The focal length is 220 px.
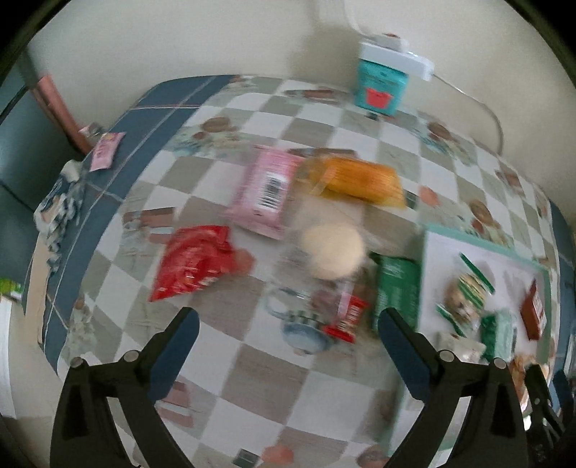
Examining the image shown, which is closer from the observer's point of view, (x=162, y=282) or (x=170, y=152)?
(x=162, y=282)

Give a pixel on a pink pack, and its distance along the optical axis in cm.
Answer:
(266, 189), 20.5 cm

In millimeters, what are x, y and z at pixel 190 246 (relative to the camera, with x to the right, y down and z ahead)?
(-84, -1, 180)

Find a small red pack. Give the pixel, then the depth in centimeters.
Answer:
(347,319), 17.4 centimeters

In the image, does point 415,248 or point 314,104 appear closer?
point 415,248

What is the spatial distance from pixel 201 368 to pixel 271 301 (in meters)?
0.10

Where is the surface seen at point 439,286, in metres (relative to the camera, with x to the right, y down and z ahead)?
(0.161, 0.041, 0.191)

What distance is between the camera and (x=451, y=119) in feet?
0.94

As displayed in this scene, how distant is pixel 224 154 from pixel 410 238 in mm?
255

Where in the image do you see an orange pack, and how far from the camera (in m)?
(360,180), 0.202 m

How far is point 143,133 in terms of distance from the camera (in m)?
0.32

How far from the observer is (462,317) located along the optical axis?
6.29 inches

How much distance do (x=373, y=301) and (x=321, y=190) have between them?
0.13 m

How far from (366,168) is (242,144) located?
0.17m

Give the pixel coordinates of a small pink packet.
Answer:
(104, 153)

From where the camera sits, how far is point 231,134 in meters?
0.29

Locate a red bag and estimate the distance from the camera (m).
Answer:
(191,263), 0.178 m

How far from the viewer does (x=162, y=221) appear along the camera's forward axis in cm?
23.6

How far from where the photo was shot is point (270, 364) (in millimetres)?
177

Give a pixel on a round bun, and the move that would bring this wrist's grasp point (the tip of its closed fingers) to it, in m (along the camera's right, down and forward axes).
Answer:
[333,248], offset (0.037, -0.034, 0.044)

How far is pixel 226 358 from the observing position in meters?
0.18

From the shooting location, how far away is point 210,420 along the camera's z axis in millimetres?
154

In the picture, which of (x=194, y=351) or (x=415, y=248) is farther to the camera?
(x=415, y=248)
